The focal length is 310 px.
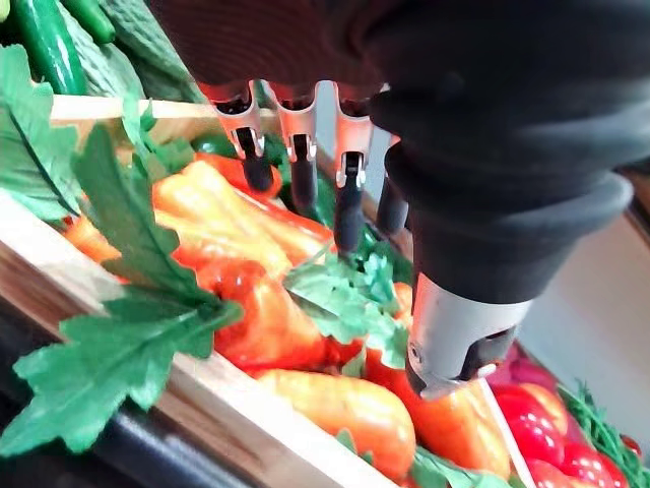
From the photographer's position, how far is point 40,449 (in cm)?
8.8

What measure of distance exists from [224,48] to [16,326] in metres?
0.10

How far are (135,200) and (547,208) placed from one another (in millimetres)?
108

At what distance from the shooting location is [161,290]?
111mm

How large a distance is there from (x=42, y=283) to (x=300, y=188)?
109mm

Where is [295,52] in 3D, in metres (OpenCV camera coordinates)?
(-0.009, -0.047, 0.071)

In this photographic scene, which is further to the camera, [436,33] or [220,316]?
[220,316]

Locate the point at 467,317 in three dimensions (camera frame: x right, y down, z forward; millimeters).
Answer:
(33, 16, 77)

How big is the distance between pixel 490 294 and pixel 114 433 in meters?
0.11

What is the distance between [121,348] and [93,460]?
0.114ft

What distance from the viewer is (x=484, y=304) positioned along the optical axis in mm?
72

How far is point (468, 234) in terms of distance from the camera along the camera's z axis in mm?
62

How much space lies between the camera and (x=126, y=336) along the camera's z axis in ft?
0.31

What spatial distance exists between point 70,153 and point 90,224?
42mm

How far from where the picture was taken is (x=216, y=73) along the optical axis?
0.08 metres

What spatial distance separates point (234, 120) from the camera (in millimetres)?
118

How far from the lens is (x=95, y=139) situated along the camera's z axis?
85 mm

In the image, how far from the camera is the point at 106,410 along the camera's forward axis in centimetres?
8.6

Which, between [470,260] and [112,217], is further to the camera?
[112,217]

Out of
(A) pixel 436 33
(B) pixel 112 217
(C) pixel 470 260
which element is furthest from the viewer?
(B) pixel 112 217

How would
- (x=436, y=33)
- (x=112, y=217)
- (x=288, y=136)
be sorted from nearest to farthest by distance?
(x=436, y=33)
(x=112, y=217)
(x=288, y=136)

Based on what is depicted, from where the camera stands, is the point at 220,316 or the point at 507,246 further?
the point at 220,316

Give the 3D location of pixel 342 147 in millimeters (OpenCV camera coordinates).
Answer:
(3, -47, 134)
